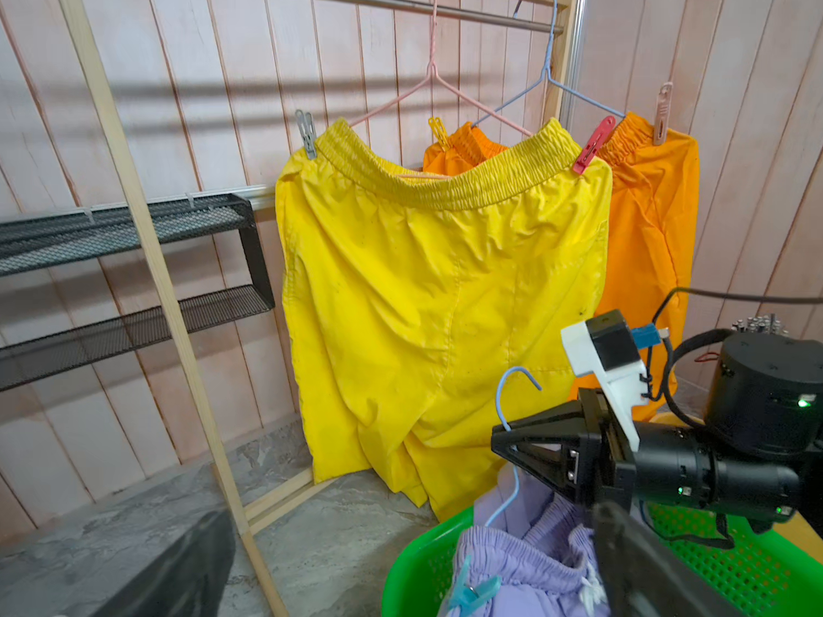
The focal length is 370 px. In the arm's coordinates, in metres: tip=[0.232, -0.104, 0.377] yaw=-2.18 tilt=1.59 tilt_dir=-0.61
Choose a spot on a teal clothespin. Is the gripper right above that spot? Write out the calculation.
Teal clothespin: at (470, 599)
Spot straight below the gripper: below the picture
Error right in the picture ≈ 0.028 m
Error up in the picture ≈ 0.096 m
Picture right, in the arm's axes = (cos(yaw), sin(yaw)) = (cos(-2.18), sin(-2.18)) = (-0.572, -0.820)
Picture up, in the arm's axes = (-sin(yaw), cos(yaw)) = (0.820, -0.572)
Move = error right · picture right + error up · picture up = 0.028 · (-0.572, -0.820) + 0.096 · (0.820, -0.572) = (0.063, -0.078) m
New position = tip + move = (0.232, -0.104) + (0.063, -0.078) = (0.295, -0.182) m
Length of the move = √(0.063² + (-0.078)²) = 0.100 m
Lined up (within 0.02 m)? 0.100 ≥ 0.02, so no
